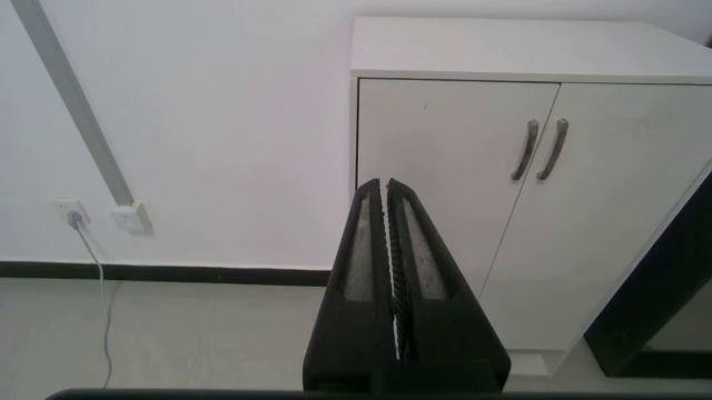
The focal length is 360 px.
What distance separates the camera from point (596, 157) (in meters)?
0.462

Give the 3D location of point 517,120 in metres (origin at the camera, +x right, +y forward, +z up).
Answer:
(0.192, 0.430, 0.100)

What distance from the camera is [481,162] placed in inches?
18.42

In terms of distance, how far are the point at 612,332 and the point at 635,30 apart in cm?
62.2

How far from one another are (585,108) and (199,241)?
849mm

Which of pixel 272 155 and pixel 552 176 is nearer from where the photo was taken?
pixel 552 176

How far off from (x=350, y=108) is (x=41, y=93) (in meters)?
0.646

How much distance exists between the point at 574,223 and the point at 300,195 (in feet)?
1.739

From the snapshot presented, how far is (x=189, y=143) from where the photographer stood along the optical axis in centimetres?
74.1

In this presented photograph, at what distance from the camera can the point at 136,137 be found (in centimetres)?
73.3

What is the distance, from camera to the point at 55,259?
97.1 centimetres

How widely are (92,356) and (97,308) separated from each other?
0.436ft

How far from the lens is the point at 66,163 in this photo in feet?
2.551

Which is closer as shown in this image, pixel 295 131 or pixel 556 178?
pixel 556 178

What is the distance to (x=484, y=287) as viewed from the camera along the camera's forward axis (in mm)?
634

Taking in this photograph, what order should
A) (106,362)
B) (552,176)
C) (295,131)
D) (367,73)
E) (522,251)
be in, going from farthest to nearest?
(106,362) > (295,131) > (522,251) > (552,176) > (367,73)

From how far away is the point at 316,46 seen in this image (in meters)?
0.621

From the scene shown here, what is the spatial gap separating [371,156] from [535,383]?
74.2cm

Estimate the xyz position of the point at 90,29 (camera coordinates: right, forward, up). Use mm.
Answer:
(-441, 608, 294)

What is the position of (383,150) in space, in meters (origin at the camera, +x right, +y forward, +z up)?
(0.035, 0.452, 0.067)

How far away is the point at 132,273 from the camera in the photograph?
3.243ft

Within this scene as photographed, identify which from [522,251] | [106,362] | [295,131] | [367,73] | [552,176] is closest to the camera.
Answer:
[367,73]

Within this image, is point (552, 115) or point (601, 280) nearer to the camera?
point (552, 115)
